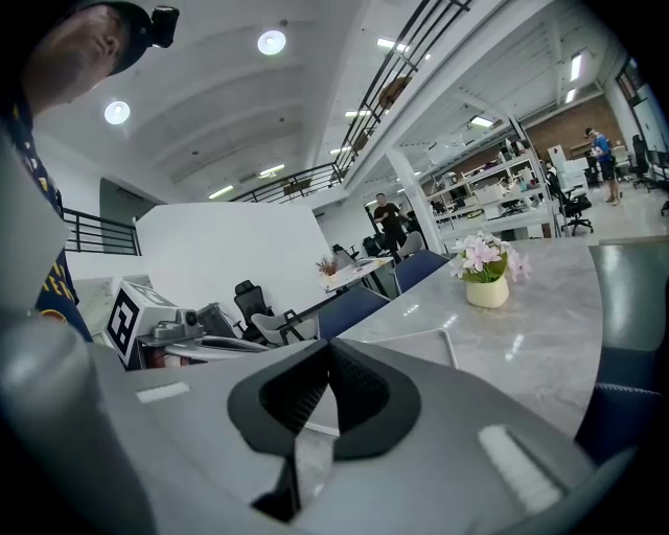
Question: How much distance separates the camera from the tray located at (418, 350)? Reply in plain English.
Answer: The camera sees the tray located at (418, 350) at a depth of 33.5 cm.

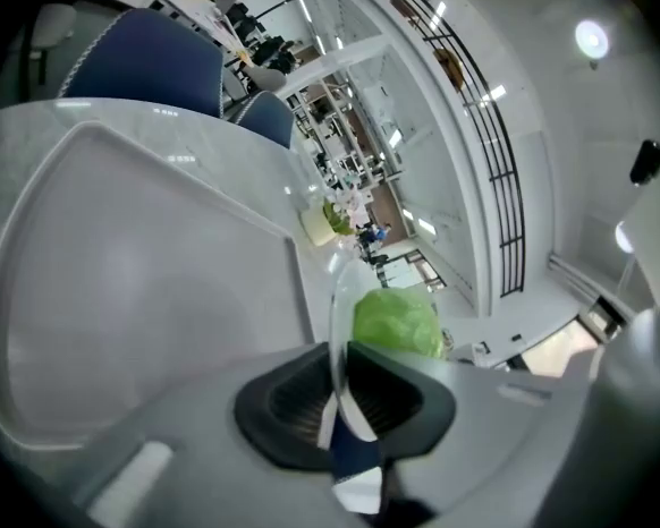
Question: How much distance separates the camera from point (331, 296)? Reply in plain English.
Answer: The camera sees point (331, 296) at a depth of 52.4 cm.

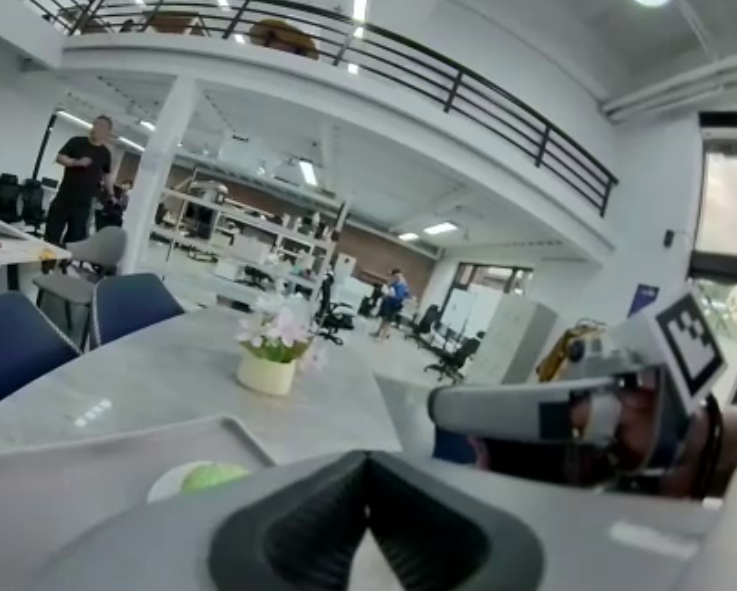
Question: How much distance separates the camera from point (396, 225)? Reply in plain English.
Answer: The camera sees point (396, 225) at a depth of 497.5 cm.

